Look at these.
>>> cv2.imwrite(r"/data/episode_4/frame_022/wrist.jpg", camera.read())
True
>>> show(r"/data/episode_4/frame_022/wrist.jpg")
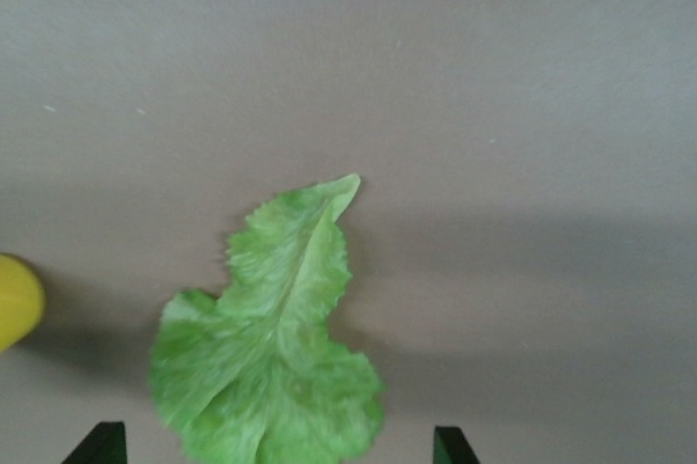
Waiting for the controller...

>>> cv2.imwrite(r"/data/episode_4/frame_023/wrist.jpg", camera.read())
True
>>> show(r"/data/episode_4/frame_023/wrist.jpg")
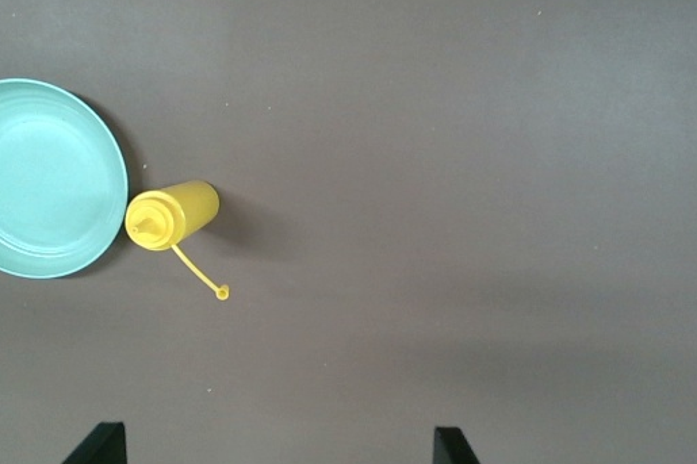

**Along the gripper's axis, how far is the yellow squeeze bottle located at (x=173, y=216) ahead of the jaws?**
24.6 cm

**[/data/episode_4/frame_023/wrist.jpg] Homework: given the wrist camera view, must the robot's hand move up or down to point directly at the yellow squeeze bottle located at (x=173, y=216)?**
Up

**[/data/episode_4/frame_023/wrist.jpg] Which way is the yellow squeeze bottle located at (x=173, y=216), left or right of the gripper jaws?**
Left

